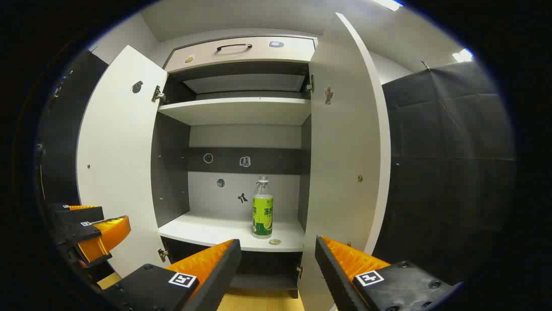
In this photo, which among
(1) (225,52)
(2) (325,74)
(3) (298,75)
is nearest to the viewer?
(2) (325,74)

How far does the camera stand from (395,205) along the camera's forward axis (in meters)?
0.788

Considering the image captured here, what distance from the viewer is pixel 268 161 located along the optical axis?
26.98 inches

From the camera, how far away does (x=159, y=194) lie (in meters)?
0.431

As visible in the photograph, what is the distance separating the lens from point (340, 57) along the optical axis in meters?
0.209

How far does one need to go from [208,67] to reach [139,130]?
11.83 inches

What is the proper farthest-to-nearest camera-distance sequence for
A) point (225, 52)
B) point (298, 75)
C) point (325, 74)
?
point (298, 75) → point (225, 52) → point (325, 74)

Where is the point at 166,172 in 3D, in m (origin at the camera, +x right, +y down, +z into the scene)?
(-0.394, 0.059, 0.486)

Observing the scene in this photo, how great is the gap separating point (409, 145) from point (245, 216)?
1041 millimetres

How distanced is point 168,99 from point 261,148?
1.438 feet

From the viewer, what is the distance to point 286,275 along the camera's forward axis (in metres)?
0.461

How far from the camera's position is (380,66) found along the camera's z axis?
1.914m

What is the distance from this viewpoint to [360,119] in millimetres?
177

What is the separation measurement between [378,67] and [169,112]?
9.628 feet

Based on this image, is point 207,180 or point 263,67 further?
point 207,180

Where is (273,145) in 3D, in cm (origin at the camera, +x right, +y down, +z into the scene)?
(-0.8, -4.9, 69.0)

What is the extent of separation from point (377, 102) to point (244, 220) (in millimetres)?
642

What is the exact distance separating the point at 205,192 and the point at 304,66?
0.682 m

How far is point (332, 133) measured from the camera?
274 mm

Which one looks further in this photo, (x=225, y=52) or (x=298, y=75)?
(x=298, y=75)

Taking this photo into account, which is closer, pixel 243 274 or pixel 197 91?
pixel 243 274

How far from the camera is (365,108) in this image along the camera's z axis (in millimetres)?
163

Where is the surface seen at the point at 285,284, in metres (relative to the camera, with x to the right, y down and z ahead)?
(0.034, 0.522, 0.408)
